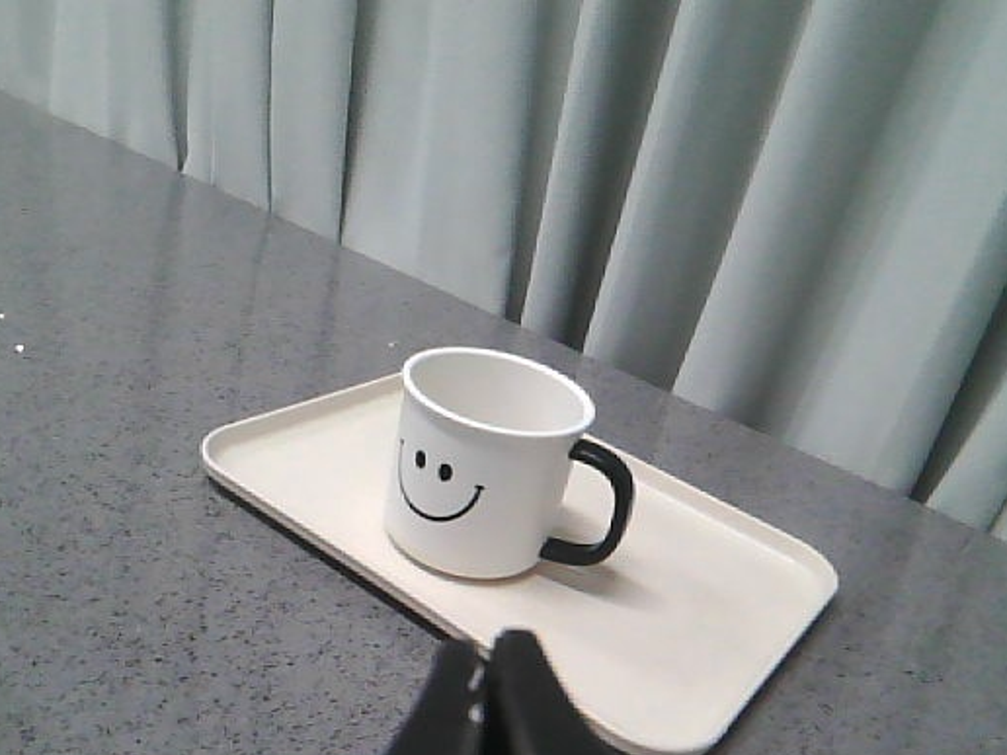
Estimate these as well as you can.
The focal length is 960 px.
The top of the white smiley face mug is 9.0 cm above the table.
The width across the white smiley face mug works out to 11.3 cm.
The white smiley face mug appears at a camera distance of 41.8 cm.
